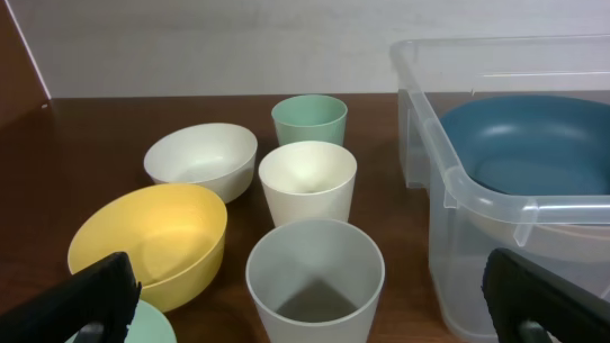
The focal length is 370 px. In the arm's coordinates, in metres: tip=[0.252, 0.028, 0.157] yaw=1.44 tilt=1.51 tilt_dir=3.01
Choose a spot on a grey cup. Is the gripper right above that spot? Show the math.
Grey cup: pixel (316, 276)
Spot straight below the gripper: below the image
Offset right in the image: about -0.004 m
Offset up in the image: about 0.111 m
Image right, in the arm's axes = (cos(yaw), sin(yaw)) = (cos(1.44), sin(1.44)) = (0.130, 0.991)
Image up, in the arm's axes = (-sin(yaw), cos(yaw)) = (-0.991, 0.130)
Move = offset right * image right + offset up * image up = -0.004 * (0.130, 0.991) + 0.111 * (-0.991, 0.130) = (-0.111, 0.010) m
Goal = tip + move = (0.252, 0.028) + (-0.111, 0.010) = (0.141, 0.038) m
Length of the move = sqrt((-0.111)^2 + 0.010^2) = 0.111 m
Lined up (within 0.02 m)? 0.111 >= 0.02, so no
